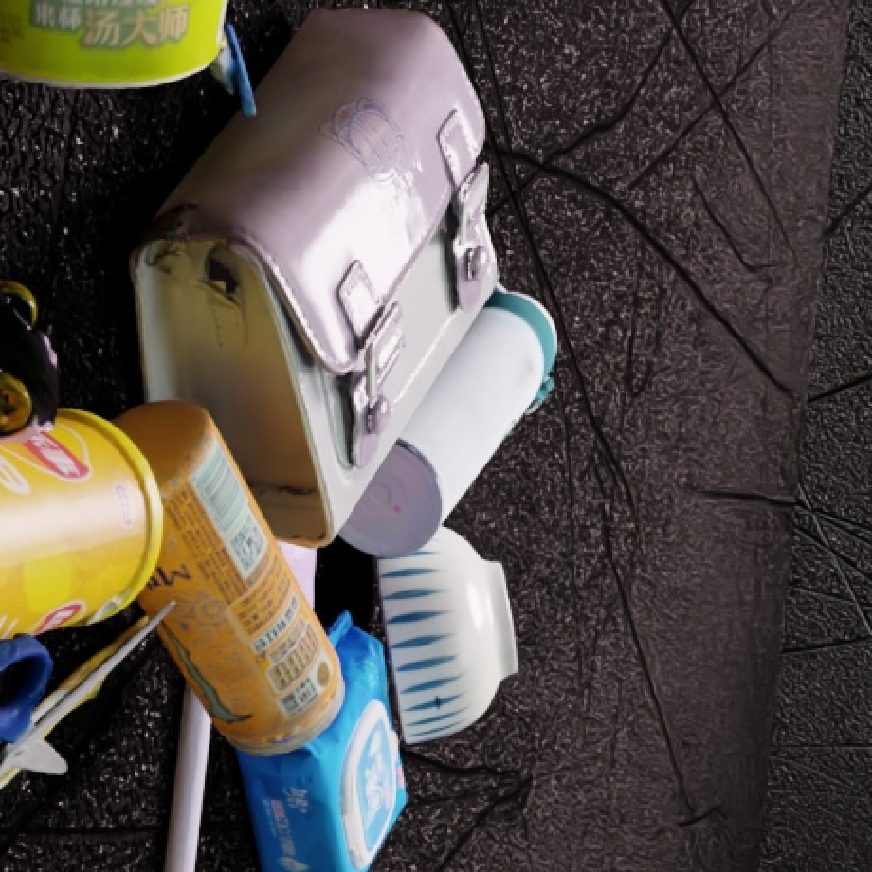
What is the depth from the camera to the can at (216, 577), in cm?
66.8
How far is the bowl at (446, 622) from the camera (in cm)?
91.2
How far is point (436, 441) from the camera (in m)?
0.90
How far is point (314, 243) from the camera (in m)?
0.66
